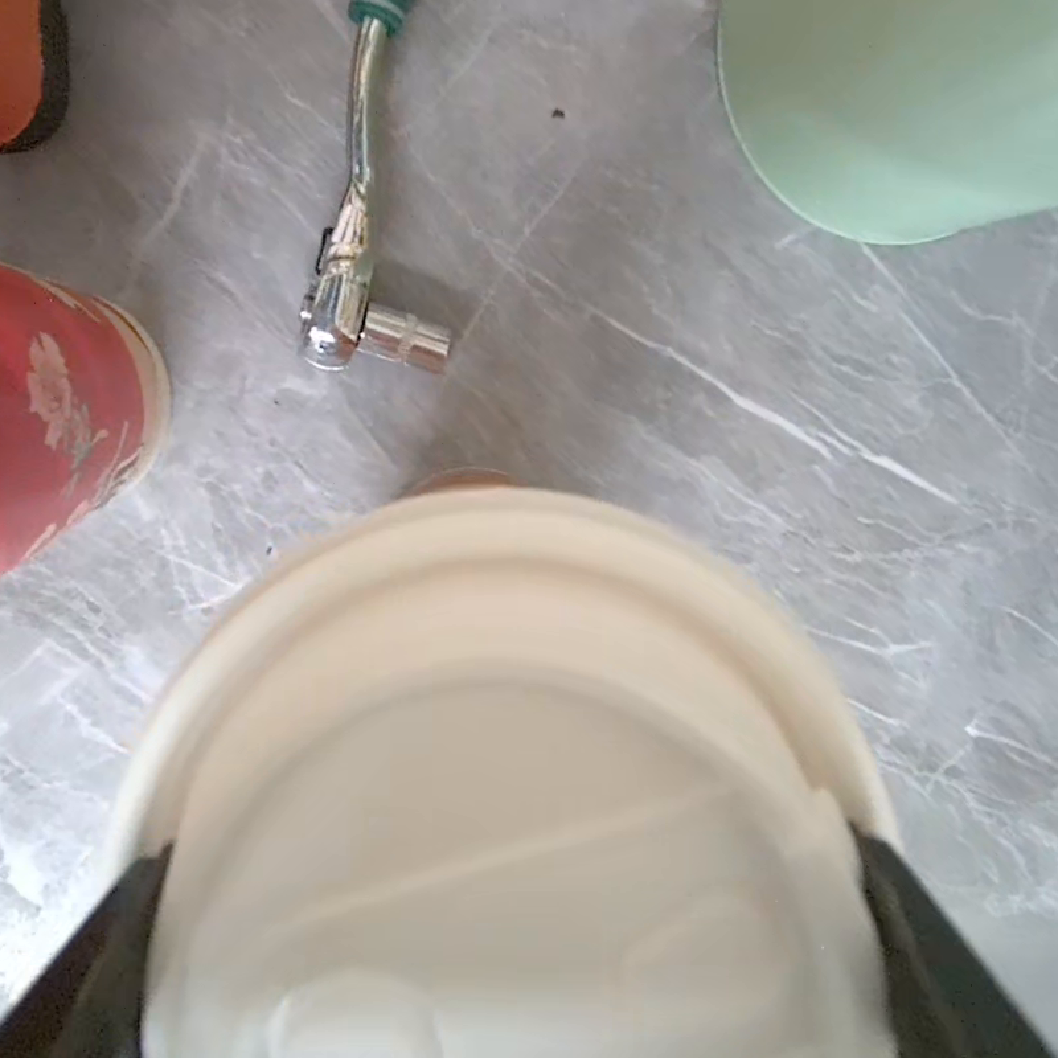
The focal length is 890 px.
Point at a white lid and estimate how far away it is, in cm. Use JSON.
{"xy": [515, 958], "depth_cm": 8.0}
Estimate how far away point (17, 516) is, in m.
0.160
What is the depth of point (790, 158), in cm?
24.1
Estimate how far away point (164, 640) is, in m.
0.264
